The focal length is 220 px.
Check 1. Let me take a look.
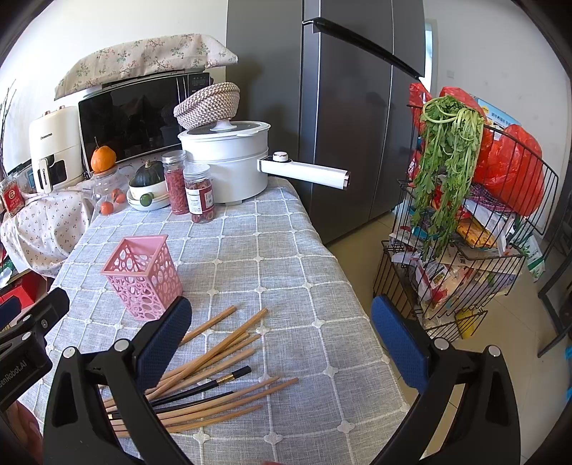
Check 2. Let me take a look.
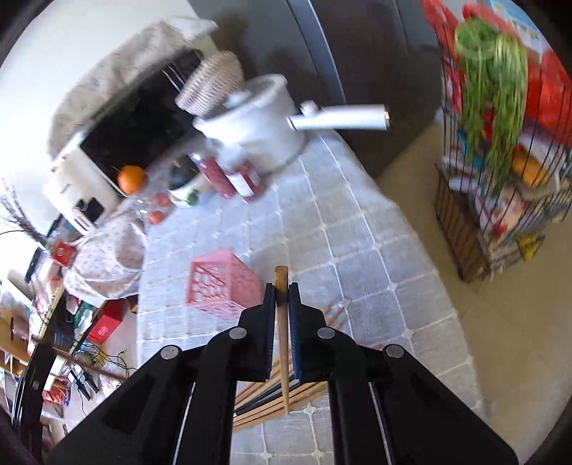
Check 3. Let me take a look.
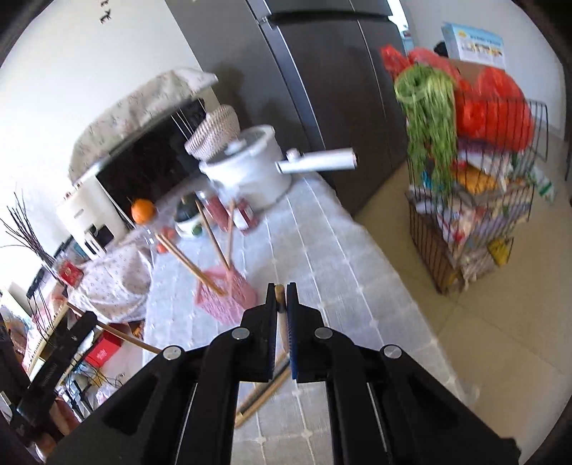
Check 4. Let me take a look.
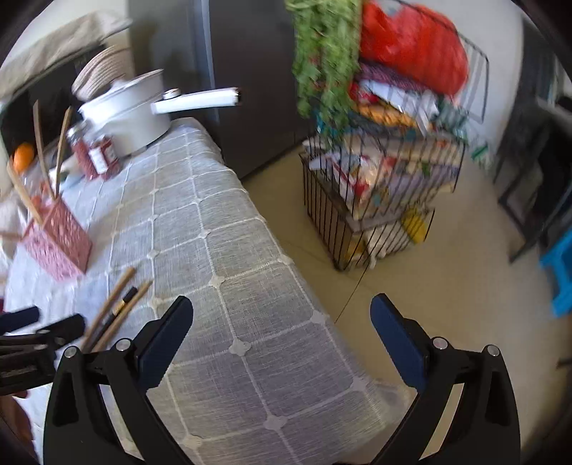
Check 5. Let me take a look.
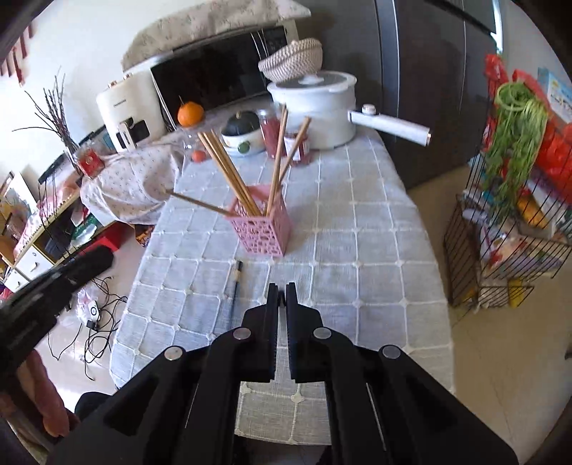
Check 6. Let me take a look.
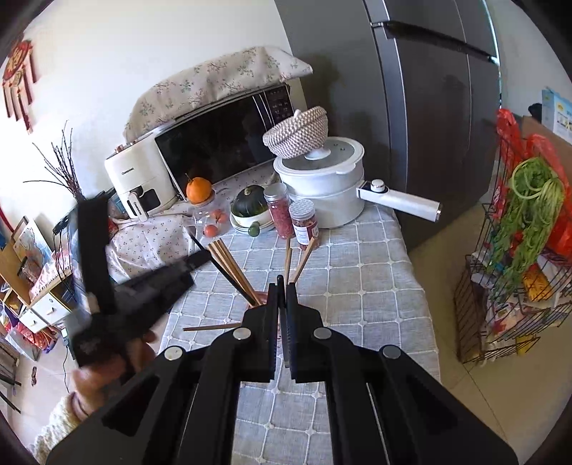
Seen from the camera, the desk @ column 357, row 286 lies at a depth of 0.445 m.
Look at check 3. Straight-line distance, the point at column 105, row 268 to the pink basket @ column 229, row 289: 0.698 m.
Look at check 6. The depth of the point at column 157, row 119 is 0.494 m.
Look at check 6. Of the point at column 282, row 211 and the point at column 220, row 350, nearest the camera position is the point at column 220, row 350.
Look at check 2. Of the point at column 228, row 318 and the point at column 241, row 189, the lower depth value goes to the point at column 228, row 318.
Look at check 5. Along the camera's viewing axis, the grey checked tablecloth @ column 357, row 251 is 0.359 m out.
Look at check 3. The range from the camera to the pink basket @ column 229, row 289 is 0.342 m.
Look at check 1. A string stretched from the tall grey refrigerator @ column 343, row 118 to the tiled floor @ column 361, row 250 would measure 0.550 m.
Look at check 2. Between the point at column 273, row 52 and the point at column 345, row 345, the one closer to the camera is the point at column 345, row 345.
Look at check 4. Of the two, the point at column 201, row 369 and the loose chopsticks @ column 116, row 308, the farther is the loose chopsticks @ column 116, row 308.
